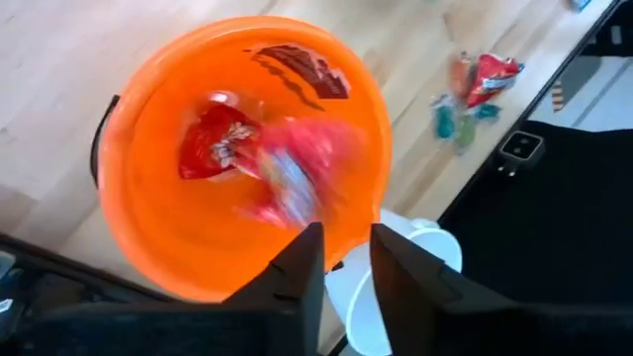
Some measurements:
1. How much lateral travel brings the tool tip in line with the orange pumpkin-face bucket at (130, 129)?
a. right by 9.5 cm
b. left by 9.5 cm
b. left by 9.5 cm
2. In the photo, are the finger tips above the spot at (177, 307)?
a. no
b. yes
b. yes
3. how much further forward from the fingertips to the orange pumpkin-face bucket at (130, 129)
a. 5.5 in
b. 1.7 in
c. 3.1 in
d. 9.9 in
b. 1.7 in
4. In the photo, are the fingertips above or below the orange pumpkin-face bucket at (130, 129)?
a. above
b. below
b. below
